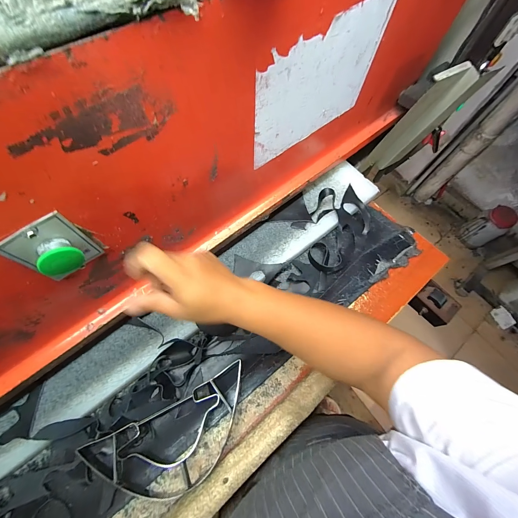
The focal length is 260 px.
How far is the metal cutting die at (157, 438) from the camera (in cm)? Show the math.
Edge pixels: (76, 453), (241, 361)
Physical span ≈ 29.5 cm
Span in pixels = √((241 - 76)² + (453 - 361)²) = 189 px
Depth = focal length × physical span / span in pixels = 260 × 29.5 / 189 = 40.6 cm
